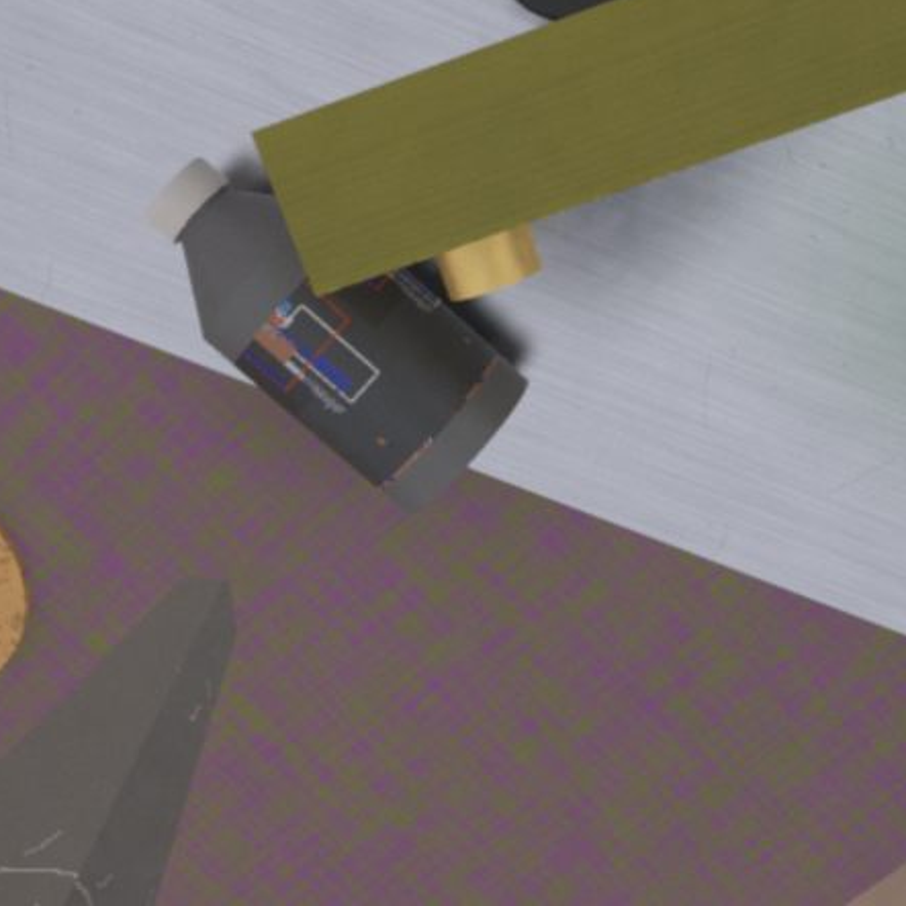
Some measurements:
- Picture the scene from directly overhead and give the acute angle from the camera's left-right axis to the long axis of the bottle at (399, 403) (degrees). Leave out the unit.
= 41
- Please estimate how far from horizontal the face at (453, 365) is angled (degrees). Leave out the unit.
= 48
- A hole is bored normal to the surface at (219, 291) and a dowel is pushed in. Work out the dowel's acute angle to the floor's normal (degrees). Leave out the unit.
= 40
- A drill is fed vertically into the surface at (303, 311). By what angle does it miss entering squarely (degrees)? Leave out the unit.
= 11
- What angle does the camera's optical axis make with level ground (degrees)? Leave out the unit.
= 73
